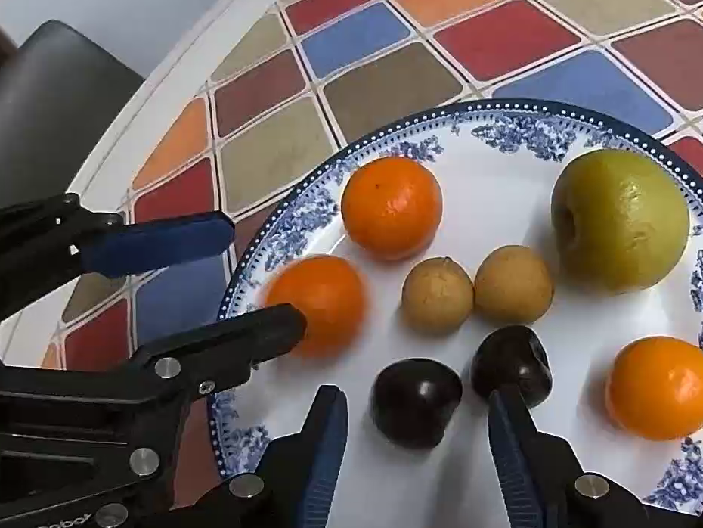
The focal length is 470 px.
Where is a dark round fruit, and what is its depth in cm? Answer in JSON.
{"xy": [416, 395], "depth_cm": 12.4}
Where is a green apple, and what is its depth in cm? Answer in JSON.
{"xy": [618, 211], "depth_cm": 12.8}
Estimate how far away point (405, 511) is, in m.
0.145
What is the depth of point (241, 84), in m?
0.306
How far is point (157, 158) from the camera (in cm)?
29.7
